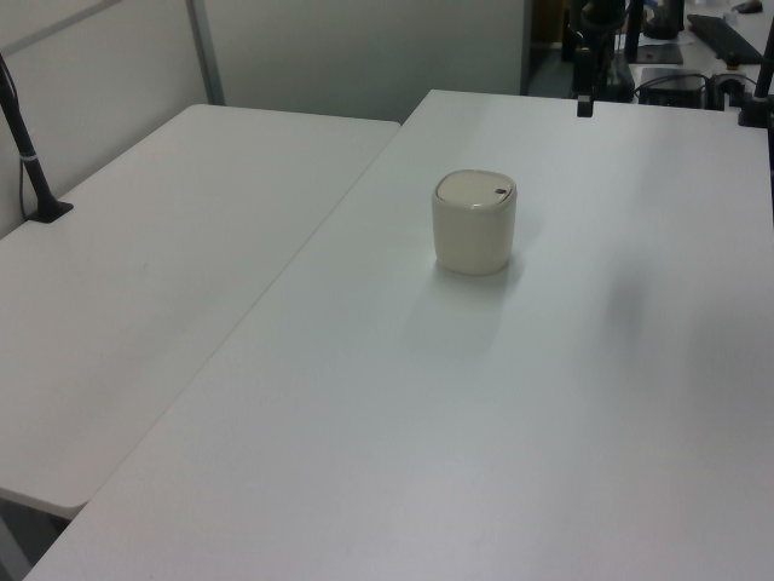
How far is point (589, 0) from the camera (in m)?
0.992
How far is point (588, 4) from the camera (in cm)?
99.4
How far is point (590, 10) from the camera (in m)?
0.993
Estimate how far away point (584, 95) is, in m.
1.042
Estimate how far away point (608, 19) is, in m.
0.998
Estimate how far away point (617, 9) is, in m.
0.994
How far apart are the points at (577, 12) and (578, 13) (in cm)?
0.2
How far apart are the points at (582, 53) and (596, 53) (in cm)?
3.5
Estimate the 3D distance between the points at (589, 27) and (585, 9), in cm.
2.4
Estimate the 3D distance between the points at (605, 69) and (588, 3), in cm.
14.2
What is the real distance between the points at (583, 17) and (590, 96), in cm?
10.7
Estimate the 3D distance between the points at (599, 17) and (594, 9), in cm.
1.3
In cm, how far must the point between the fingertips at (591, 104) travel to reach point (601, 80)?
4.9
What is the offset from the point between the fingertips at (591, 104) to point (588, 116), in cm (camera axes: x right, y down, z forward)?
-1.6, 2.7, -3.8
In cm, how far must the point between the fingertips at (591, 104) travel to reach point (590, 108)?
5.2
